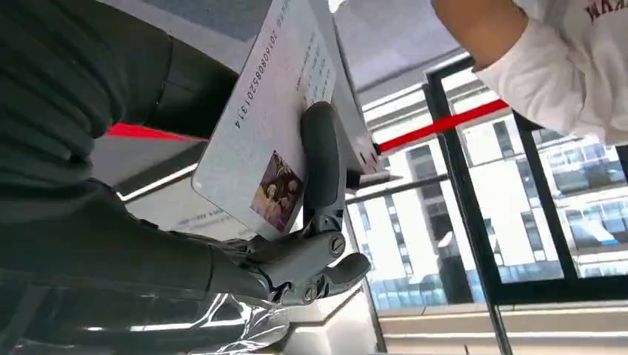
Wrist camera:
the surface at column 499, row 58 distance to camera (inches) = 23.1
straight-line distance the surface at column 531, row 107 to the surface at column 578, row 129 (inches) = 3.8
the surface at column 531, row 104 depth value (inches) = 24.5
